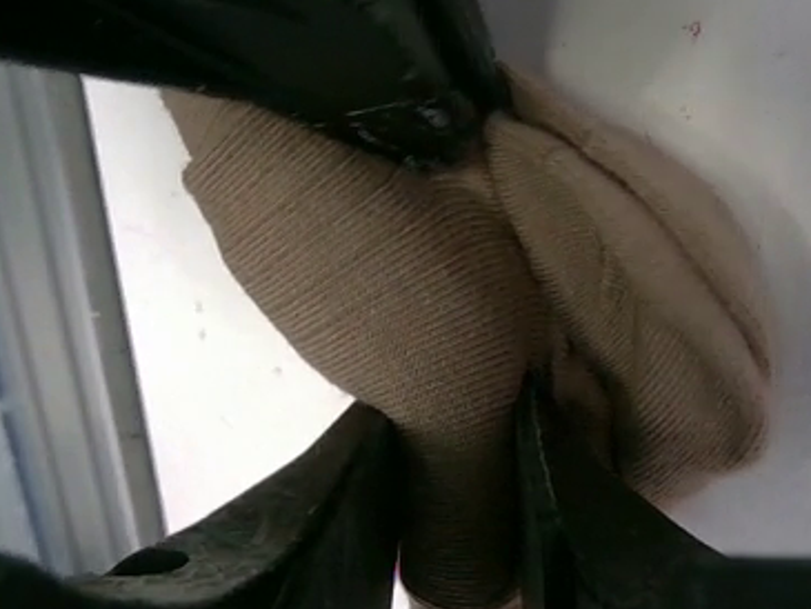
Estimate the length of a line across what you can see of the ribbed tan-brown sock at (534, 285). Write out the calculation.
Physical size: about 5.9 cm
Edge pixels: (339, 383), (714, 196)
Size in pixels = sqrt((714 - 339)^2 + (383 - 196)^2) = 419 px
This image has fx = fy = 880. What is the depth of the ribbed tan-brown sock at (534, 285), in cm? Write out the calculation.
Depth = focal length * physical size / size in pixels = 880 * 5.9 / 419 = 12.4 cm
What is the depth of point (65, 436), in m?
0.286
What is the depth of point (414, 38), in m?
0.097
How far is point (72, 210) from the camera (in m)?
0.236
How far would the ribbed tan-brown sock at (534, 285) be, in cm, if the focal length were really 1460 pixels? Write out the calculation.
Depth = focal length * physical size / size in pixels = 1460 * 5.9 / 419 = 20.6 cm
